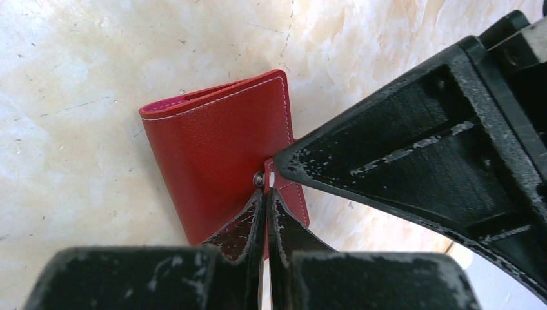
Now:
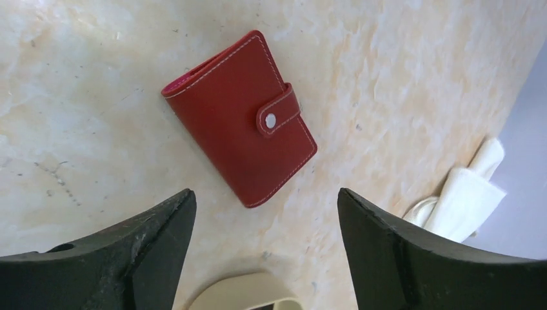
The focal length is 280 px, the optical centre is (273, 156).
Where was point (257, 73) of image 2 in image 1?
[268, 119]
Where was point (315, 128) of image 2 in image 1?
[308, 197]
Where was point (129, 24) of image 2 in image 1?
[125, 14]
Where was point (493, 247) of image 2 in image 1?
out of view
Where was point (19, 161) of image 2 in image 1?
out of view
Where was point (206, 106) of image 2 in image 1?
[196, 143]
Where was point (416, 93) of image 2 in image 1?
hidden
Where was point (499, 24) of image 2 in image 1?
hidden
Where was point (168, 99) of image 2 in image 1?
[146, 121]
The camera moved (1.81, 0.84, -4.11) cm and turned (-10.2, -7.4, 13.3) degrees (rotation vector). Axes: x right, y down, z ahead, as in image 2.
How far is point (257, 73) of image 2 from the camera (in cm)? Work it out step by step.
Match in image 1: (268, 119)
Lens distortion: small
With the camera's turn undone = (268, 119) rotated by (10.2, 7.4, -13.3) degrees = (290, 65)
Parallax in x = 290 - 257 = 33 px
Pixels from centre = 290 - 273 = 17 px
Depth = (focal length * move right - pixels from centre * move ahead) / parallax = (280 * 1.81 - 17 * (-4.11)) / 33 = (506.8 - (-69.87)) / 33 = 576.67 / 33 = 17.5 cm
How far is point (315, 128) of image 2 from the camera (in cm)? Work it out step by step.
Match in image 1: (308, 197)
Lens distortion: small
With the camera's turn undone = (308, 197) rotated by (10.2, 7.4, -13.3) degrees = (348, 134)
Parallax in x = 348 - 315 = 33 px
Pixels from centre = 348 - 273 = 75 px
Depth = (focal length * move right - pixels from centre * move ahead) / parallax = (280 * 1.81 - 75 * (-4.11)) / 33 = (506.8 - (-308.25)) / 33 = 815.05 / 33 = 24.7 cm
